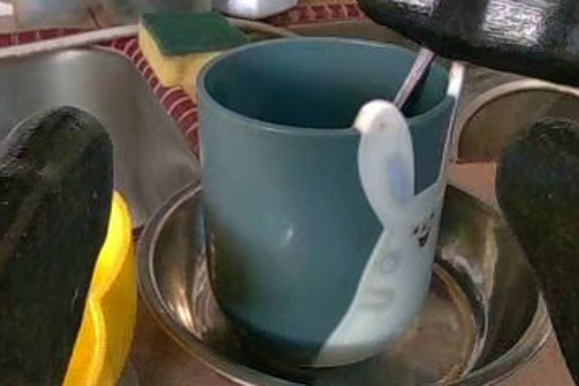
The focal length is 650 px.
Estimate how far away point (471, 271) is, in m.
0.254
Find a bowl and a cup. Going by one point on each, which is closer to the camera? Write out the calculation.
Bowl: pixel (484, 323), depth ≈ 23.1 cm
Cup: pixel (313, 281), depth ≈ 20.6 cm
Depths: 20.6 < 23.1
Closer: cup
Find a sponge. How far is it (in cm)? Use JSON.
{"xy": [177, 42], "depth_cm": 47.0}
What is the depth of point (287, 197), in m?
0.196
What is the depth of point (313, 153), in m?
0.188
